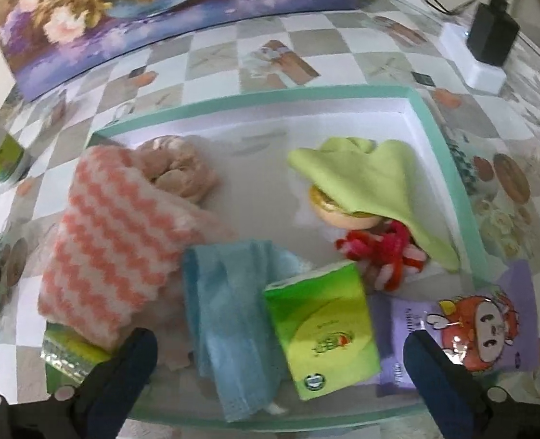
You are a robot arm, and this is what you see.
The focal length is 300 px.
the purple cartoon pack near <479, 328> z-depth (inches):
4.6
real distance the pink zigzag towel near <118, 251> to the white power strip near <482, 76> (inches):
14.9
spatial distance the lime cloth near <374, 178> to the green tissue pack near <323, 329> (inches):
3.7
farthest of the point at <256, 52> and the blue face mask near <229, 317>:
point at <256, 52>
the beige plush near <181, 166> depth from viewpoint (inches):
8.4
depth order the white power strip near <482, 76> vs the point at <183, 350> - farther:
white power strip near <482, 76>
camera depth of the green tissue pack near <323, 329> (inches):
5.2
